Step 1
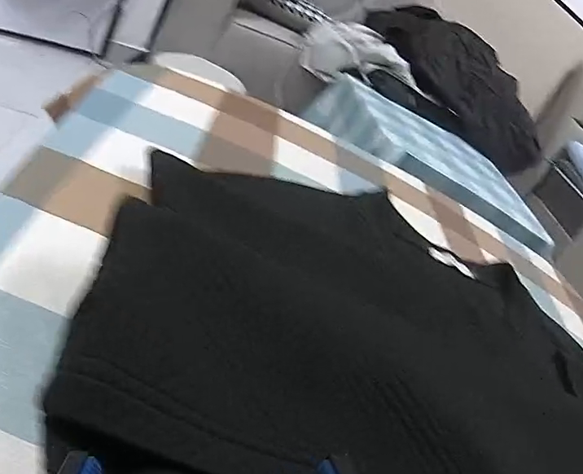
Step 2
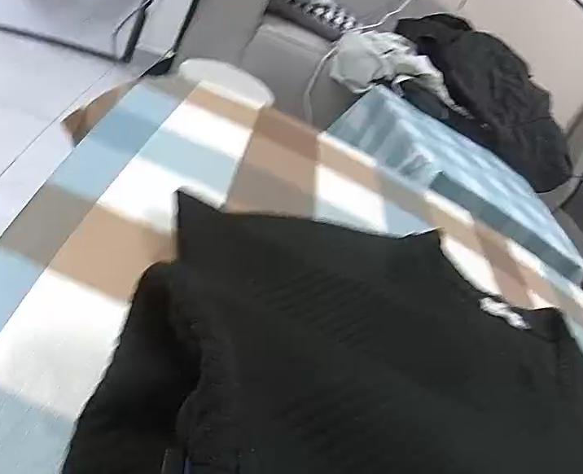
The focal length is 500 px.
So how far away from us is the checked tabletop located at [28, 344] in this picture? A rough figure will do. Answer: Approximately 185 millimetres
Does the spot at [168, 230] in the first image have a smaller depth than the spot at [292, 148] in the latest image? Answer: Yes
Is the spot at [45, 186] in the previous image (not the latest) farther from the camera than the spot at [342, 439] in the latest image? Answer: Yes
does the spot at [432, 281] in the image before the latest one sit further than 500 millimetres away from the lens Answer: No
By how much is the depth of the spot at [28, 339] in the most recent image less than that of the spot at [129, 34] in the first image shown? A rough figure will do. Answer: 1687 millimetres
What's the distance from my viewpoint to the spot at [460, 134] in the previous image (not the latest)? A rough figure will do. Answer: Approximately 1807 millimetres
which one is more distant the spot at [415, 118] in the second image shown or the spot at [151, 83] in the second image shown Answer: The spot at [415, 118] in the second image shown
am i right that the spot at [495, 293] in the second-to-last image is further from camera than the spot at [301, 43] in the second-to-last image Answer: No
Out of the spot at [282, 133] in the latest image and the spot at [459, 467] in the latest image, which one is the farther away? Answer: The spot at [282, 133] in the latest image
